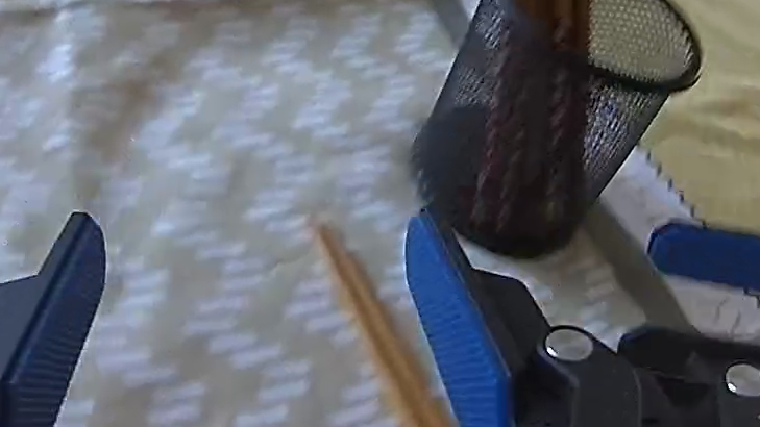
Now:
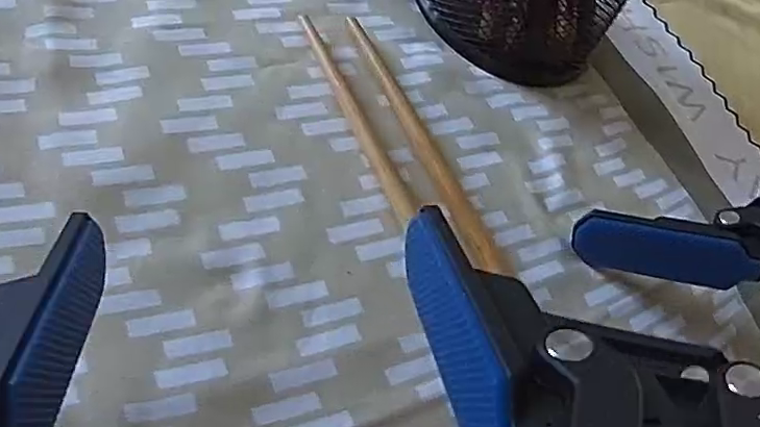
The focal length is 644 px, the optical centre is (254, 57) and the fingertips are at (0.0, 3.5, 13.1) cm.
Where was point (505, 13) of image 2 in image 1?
[496, 200]
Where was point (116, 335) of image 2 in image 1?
out of view
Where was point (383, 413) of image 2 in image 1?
out of view
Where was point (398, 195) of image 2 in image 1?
[390, 381]
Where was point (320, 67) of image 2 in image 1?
[324, 263]
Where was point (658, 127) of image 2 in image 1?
[641, 282]
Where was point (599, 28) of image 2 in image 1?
[589, 197]
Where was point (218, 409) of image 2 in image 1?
out of view
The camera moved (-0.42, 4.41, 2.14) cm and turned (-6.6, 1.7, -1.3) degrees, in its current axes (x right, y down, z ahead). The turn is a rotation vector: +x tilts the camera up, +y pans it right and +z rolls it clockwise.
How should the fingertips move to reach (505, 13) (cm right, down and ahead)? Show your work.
Same point in image 1: (496, 200)
Lens distortion: too large to triangulate
Depth by eye: about 20.6 cm
Right of the camera: about 8.5 cm
Down from the camera: about -1.5 cm
Offset = (right, down, depth) - fingertips = (8.5, -1.5, 20.6) - (0.0, 3.5, 13.1) = (8.5, -5.0, 7.5) cm
Would closing now pinch that exact spot? no
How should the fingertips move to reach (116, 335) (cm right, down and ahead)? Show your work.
Same point in image 1: out of view, so can't triangulate
Depth by eye: about 13.5 cm
Right of the camera: about -3.2 cm
Down from the camera: about 6.4 cm
Offset = (right, down, depth) - fingertips = (-3.2, 6.4, 13.5) - (0.0, 3.5, 13.1) = (-3.2, 2.9, 0.4) cm
Would closing now pinch that exact spot? no
